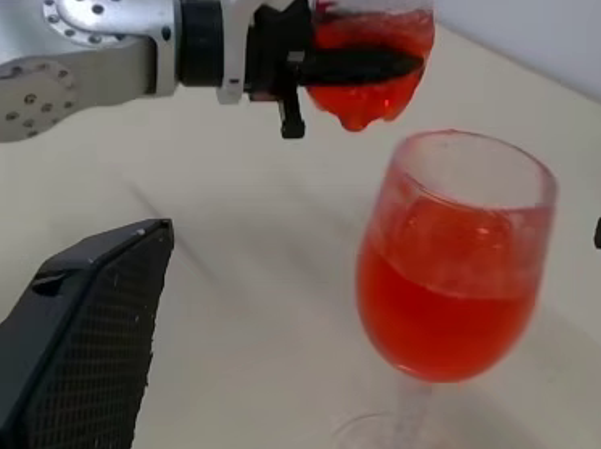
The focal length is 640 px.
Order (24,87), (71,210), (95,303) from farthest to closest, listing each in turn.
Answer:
(71,210)
(24,87)
(95,303)

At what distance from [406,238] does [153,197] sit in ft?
0.987

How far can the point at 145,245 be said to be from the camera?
0.305ft

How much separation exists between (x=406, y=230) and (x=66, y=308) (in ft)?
0.524

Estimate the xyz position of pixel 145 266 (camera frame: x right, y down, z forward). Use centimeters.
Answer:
(-2.2, 0.6, 9.3)

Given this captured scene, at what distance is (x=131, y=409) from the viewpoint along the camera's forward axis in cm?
8.7

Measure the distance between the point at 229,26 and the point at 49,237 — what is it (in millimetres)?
214

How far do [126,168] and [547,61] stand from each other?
0.511m

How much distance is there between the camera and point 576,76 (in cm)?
71.2

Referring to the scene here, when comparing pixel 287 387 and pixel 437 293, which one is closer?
pixel 437 293

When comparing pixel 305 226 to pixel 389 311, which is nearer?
pixel 389 311

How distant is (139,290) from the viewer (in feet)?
0.295

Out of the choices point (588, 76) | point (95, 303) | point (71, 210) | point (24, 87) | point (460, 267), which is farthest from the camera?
point (588, 76)

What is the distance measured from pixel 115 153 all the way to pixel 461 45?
0.487 m

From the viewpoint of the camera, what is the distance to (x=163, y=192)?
487mm

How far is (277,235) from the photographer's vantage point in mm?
458

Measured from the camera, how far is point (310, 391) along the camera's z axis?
1.151ft

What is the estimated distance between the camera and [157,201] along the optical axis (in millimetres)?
477

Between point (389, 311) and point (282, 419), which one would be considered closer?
point (389, 311)

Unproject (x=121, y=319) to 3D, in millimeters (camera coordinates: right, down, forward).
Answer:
(-23, 12, 83)

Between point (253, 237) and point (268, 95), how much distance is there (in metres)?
0.131

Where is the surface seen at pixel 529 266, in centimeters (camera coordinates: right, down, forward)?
(8.0, 1.4, 21.9)

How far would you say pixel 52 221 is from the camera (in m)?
0.449
